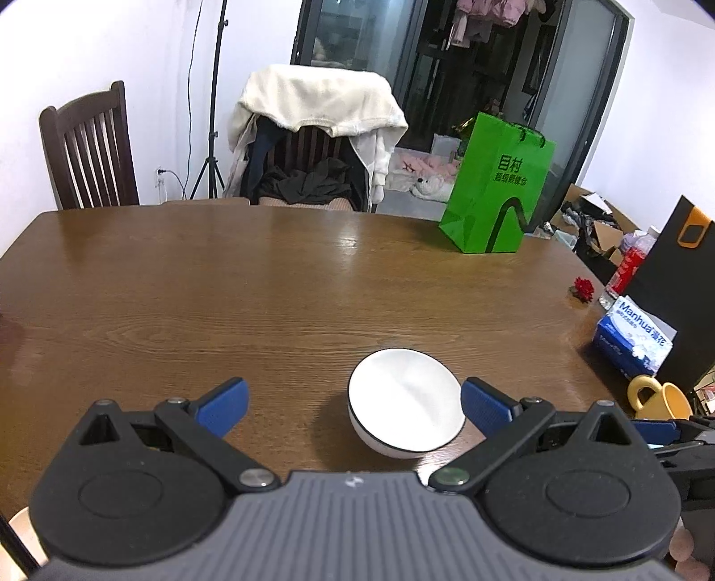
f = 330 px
The brown wooden table seen at x=268, y=286 lies at roughly 0.5 meters from the camera.
Comparing pixel x=558, y=212 with pixel x=78, y=277, the nearer to the camera is pixel x=78, y=277.
Between pixel x=506, y=74 and pixel x=380, y=189, the one closer to the camera is pixel x=380, y=189.
